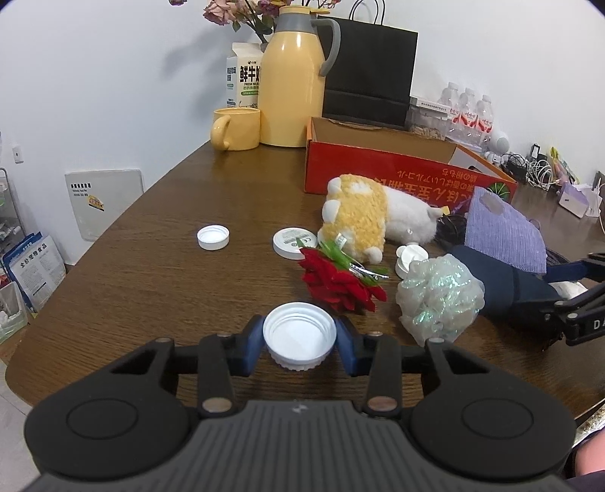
- Which one is more in the foreground, the point at (325, 34) or the point at (117, 353)?
1) the point at (325, 34)
2) the point at (117, 353)
- 2
- If I'm looking through this camera, how far away is the point at (87, 116)?
1) 488 millimeters
2) 1056 millimeters
3) 1553 millimeters
4) 718 millimeters
- 4
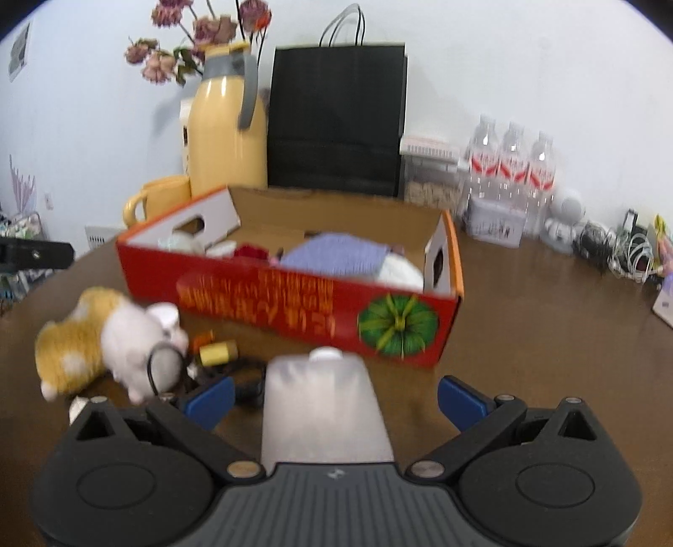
- Which one is more in the foreground, the point at (408, 269) or the point at (285, 223)?
1) the point at (285, 223)
2) the point at (408, 269)
- 2
- If I'm looking through this camera, how far away is the point at (522, 83)?
1) 109 millimeters
2) 430 millimeters
3) 217 millimeters
- 2
